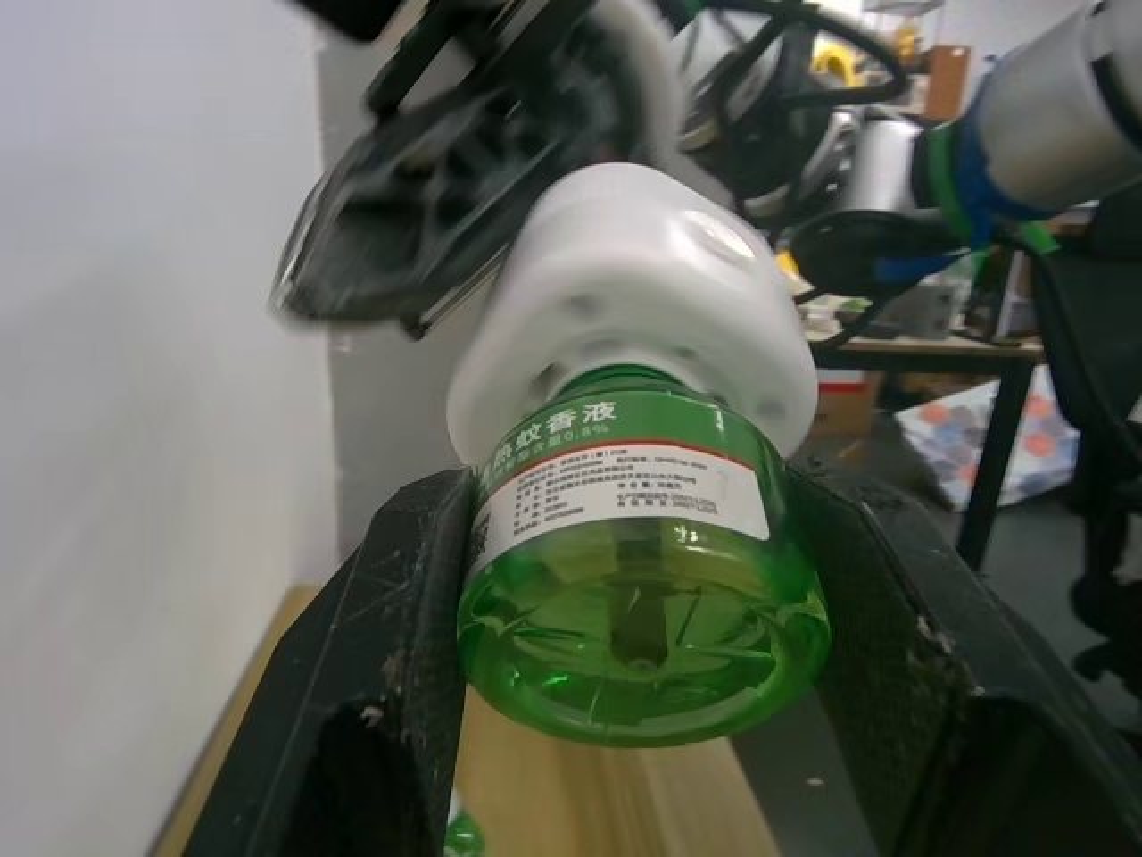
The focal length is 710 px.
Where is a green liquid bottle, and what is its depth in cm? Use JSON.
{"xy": [637, 579], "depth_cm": 6.7}
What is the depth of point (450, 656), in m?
0.073
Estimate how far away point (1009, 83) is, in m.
0.253
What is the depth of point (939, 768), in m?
0.060
